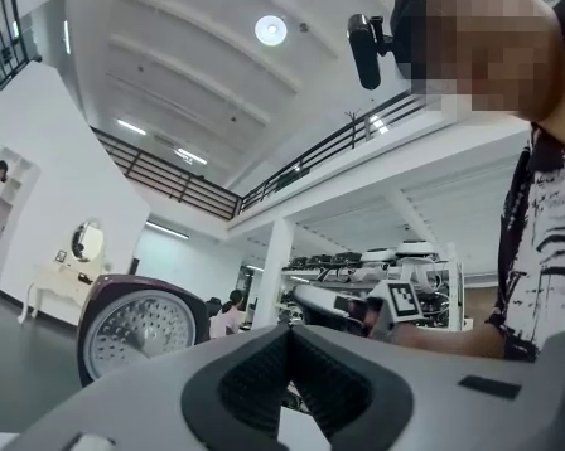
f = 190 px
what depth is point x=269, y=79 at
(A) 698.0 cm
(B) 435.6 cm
(B) 435.6 cm
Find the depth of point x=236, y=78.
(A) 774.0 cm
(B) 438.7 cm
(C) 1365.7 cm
(B) 438.7 cm
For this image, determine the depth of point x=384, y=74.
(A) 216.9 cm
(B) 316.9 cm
(B) 316.9 cm
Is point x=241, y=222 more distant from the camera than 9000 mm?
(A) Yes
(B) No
(B) No
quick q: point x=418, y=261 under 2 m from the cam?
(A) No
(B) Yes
(B) Yes
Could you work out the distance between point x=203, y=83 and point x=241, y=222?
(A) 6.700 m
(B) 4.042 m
(B) 4.042 m
